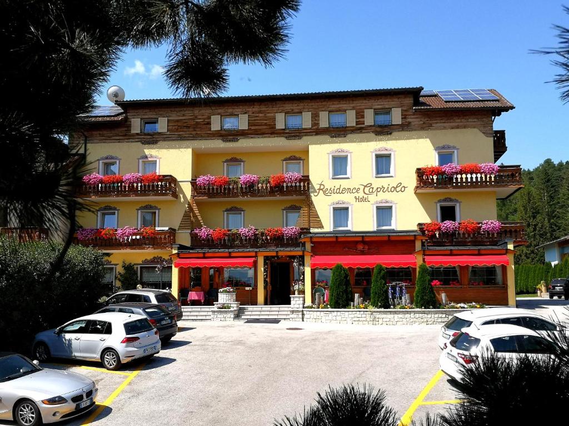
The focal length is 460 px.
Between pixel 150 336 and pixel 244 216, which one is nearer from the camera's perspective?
pixel 150 336

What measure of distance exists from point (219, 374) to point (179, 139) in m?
23.6

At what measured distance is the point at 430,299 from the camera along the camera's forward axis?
77.4ft

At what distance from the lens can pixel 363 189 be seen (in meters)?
32.3

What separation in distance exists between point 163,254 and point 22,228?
30823 millimetres

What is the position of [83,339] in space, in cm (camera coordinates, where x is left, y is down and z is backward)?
(630, 397, -1448)

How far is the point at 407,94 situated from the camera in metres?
32.3

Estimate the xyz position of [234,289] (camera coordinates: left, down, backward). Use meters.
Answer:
(3.07, 4.76, -28.64)

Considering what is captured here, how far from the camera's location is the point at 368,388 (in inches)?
421

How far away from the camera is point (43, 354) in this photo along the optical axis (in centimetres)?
1504

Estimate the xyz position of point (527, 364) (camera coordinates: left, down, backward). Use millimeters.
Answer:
(-1265, 790, -2418)

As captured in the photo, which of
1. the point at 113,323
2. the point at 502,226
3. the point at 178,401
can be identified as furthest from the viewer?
the point at 502,226

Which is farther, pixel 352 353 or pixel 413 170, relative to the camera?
pixel 413 170

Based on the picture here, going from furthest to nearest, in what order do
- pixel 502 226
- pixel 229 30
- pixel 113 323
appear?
1. pixel 502 226
2. pixel 113 323
3. pixel 229 30

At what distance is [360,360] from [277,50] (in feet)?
41.2

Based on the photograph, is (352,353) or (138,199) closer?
(352,353)

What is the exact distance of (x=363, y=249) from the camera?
28422mm

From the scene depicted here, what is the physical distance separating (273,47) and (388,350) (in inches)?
560

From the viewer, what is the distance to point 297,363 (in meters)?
14.7

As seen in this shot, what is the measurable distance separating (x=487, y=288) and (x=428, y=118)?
471 inches

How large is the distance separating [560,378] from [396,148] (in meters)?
31.0

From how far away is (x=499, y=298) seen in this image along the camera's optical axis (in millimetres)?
28578

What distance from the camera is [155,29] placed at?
3986mm
